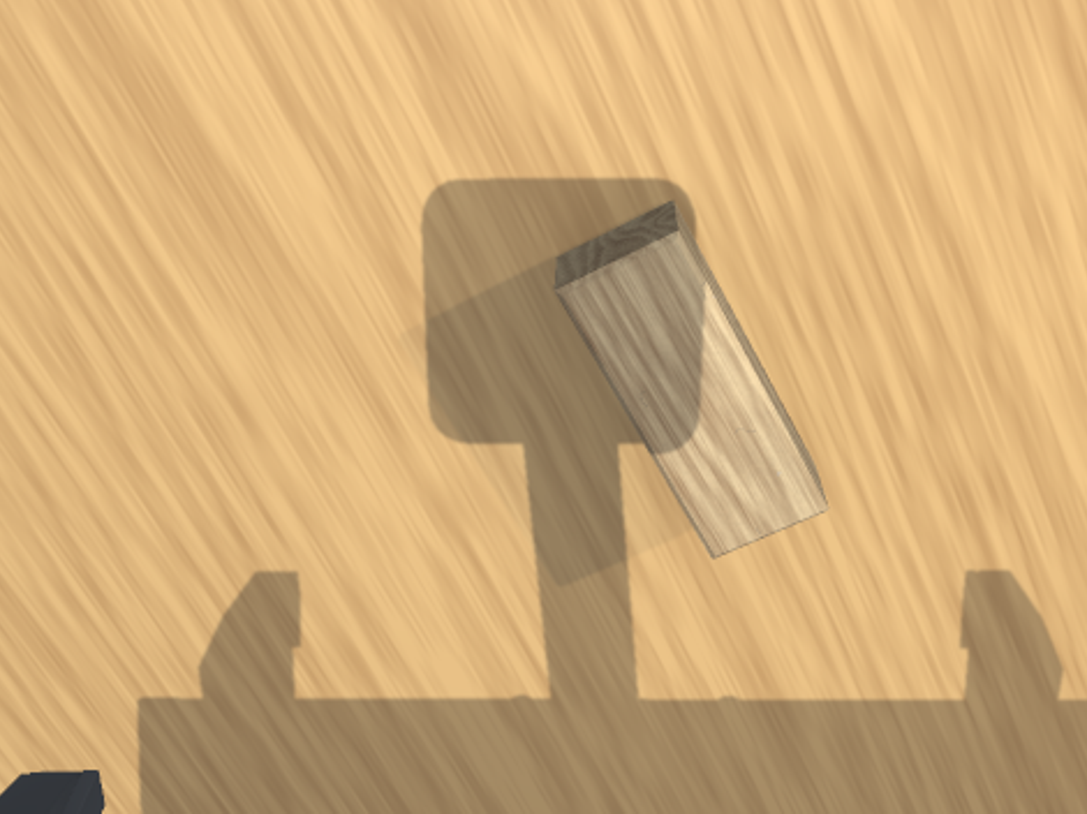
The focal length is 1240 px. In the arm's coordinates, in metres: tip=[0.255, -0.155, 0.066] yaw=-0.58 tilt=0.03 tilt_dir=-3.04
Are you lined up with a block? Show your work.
Block: pixel (690, 380)
Where the gripper would land: (649, 403)
Error right in the picture ≈ 0.006 m
Error up in the picture ≈ 0.004 m
Picture right, in the arm's axes = (cos(yaw), sin(yaw)) = (cos(-0.58), sin(-0.58)) = (0.836, -0.548)
Picture up, in the arm's axes = (-sin(yaw), cos(yaw)) = (0.548, 0.836)
Move = error right × picture right + error up × picture up = 0.006 × (0.836, -0.548) + 0.004 × (0.548, 0.836) = (0.007, 0.000) m
New position = tip + move = (0.255, -0.155) + (0.007, 0.000) = (0.262, -0.155) m
Length of the move = √(0.007² + 0.000²) = 0.007 m
Lined up (within 0.02 m)? 0.007 < 0.02, so yes
